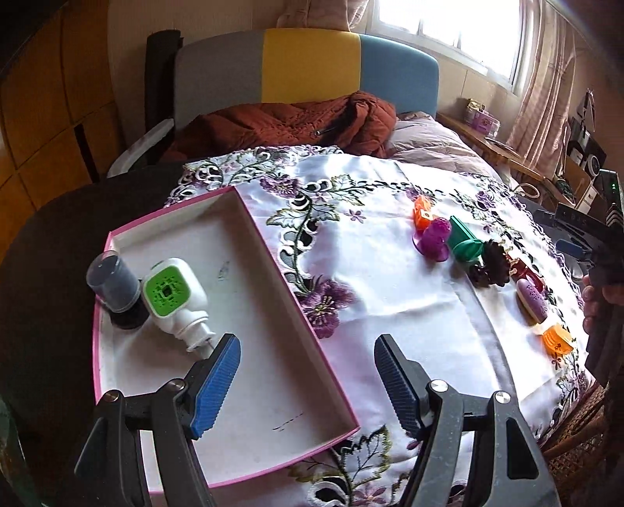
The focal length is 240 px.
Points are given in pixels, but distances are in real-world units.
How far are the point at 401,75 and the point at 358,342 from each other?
1024mm

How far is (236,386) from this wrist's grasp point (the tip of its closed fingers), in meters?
0.083

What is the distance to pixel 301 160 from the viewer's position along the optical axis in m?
0.396

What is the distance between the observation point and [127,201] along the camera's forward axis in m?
0.326

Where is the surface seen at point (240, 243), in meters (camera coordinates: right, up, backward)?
(-0.074, 0.033, -0.258)

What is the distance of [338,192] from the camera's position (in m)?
0.335

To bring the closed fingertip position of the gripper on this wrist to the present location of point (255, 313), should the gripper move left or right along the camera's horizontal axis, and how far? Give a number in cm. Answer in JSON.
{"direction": "left", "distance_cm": 4.5}

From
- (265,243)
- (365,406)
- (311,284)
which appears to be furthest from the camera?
(311,284)

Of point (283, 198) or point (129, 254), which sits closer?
point (129, 254)

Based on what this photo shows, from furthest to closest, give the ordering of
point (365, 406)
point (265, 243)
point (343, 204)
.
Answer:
point (343, 204), point (265, 243), point (365, 406)

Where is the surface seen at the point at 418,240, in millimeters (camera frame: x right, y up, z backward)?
(147, 42, -289)

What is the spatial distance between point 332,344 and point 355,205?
20.1cm

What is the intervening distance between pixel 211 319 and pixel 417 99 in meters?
1.077

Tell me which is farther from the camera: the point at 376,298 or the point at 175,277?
the point at 376,298

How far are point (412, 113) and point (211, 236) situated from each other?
949 mm

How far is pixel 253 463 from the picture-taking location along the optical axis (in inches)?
5.01

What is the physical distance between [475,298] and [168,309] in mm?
316

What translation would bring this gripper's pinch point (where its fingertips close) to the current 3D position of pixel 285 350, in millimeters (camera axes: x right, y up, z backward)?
(-17, -28, -56)

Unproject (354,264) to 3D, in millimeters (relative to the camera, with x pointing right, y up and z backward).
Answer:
(50, 8, -248)

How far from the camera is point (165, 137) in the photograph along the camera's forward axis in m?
0.754

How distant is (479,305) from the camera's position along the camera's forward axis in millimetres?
228

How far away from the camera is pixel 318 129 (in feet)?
1.911

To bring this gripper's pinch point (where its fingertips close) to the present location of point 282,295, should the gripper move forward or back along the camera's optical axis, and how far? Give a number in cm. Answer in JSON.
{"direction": "forward", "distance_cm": 7.8}

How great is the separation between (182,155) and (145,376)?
0.705 m

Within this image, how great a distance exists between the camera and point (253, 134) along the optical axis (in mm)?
550

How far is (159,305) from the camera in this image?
0.161m

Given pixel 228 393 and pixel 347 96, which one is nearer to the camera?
pixel 228 393
